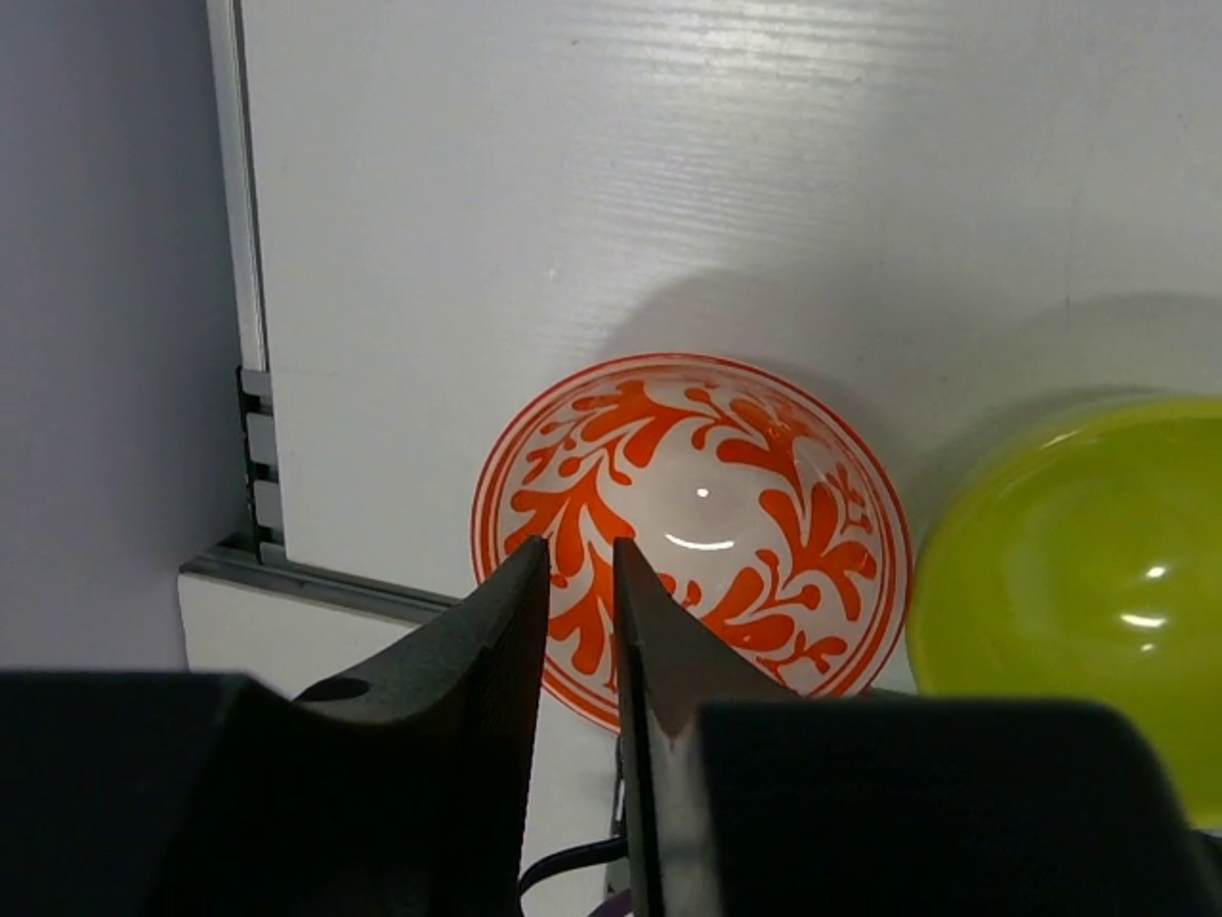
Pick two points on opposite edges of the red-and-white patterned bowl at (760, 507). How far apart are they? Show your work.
Physical size ≈ 11.1 cm
Edges: (476, 564), (897, 501)
Size in pixels = √((897 − 476)² + (564 − 501)²) = 426 px
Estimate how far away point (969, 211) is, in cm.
20.0
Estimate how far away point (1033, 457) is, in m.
0.162
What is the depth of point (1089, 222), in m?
0.194
